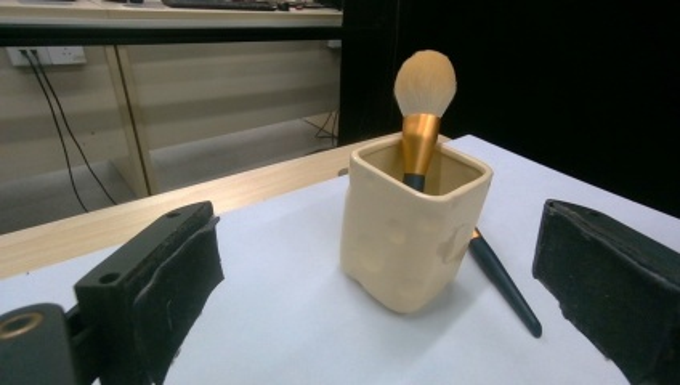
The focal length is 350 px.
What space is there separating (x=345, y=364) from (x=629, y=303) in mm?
191

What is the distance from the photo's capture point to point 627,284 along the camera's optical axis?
67 mm

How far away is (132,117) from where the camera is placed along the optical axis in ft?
4.104

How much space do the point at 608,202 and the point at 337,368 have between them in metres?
0.423

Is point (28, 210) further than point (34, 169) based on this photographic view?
Yes

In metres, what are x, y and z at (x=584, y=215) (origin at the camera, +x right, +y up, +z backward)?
(0.058, -0.005, -0.082)

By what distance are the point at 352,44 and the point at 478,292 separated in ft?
3.833

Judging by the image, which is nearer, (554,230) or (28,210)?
(554,230)

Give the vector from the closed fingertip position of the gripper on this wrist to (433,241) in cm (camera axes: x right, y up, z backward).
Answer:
(4.9, -2.3, -10.6)

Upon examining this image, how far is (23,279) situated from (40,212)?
129.6 centimetres

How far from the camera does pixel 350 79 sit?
1354mm

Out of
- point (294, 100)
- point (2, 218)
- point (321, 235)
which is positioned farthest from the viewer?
point (294, 100)

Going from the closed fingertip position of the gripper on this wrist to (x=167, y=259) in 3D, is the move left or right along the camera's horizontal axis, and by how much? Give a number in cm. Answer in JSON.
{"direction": "left", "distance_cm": 4.5}

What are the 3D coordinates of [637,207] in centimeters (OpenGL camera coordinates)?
(37.8, -1.9, -43.9)

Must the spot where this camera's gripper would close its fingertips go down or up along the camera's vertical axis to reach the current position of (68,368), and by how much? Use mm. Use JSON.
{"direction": "down", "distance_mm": 16}

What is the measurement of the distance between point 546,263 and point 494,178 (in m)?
0.411

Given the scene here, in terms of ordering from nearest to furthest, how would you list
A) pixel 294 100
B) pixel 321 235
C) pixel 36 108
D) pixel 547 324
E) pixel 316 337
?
pixel 316 337 < pixel 547 324 < pixel 321 235 < pixel 36 108 < pixel 294 100

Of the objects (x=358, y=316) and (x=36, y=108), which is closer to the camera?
(x=358, y=316)

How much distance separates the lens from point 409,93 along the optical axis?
0.852ft

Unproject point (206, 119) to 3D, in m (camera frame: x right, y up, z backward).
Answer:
(-0.562, 0.308, -1.453)

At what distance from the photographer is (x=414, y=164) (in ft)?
0.849

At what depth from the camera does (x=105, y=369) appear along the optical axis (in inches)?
2.40

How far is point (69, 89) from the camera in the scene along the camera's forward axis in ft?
3.568

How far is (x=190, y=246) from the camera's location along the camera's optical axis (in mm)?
79

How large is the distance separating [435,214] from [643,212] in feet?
1.285

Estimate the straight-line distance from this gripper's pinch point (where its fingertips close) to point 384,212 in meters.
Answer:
0.115

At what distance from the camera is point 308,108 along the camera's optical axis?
180.0cm
